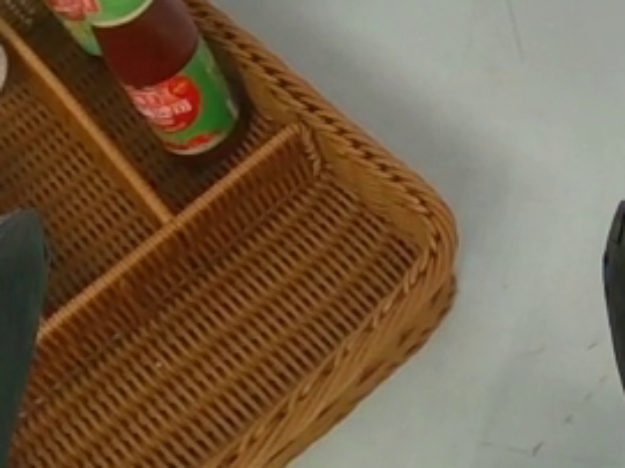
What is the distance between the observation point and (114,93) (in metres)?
0.658

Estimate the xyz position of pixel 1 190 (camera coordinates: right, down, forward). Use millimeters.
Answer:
(-195, -28, 629)

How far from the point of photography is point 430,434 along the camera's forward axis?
1.647 feet

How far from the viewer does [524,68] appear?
1.958 ft

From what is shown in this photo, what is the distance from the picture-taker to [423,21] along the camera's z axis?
2.083 ft

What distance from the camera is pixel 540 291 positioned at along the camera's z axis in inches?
20.67

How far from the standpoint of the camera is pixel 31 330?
0.147m

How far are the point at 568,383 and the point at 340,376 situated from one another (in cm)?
11.9

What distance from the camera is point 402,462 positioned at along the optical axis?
498 millimetres

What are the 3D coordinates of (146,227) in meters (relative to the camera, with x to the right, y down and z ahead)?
(-0.098, -0.005, 0.596)

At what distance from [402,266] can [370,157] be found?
0.063 m

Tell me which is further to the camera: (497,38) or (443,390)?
(497,38)

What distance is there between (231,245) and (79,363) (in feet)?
0.339

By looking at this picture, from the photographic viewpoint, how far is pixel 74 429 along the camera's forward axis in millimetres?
542

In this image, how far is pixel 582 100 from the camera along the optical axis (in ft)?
1.889

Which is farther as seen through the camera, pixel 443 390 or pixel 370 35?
pixel 370 35

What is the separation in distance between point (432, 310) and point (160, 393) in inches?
5.95

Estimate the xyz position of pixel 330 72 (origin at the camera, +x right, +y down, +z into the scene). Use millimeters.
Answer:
(12, -104, 633)

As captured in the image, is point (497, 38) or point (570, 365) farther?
point (497, 38)

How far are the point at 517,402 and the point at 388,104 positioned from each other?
0.665 ft

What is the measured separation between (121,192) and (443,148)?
0.652 ft
